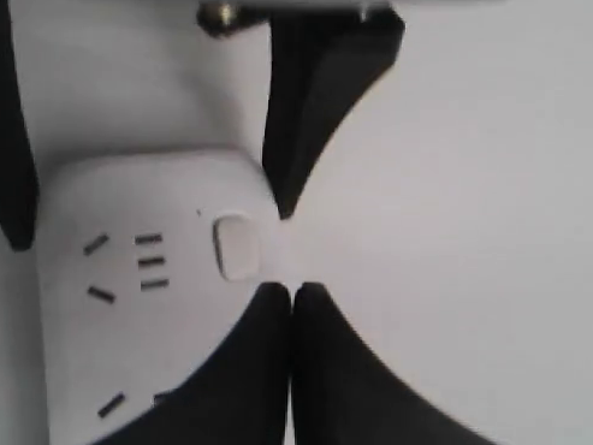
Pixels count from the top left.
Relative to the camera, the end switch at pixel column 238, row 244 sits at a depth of 0.178 m.
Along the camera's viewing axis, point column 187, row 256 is 0.172 m out.
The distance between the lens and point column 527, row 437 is 0.227 m.
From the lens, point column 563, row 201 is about 0.257 m away.
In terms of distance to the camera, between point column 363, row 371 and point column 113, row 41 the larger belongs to point column 113, row 41.
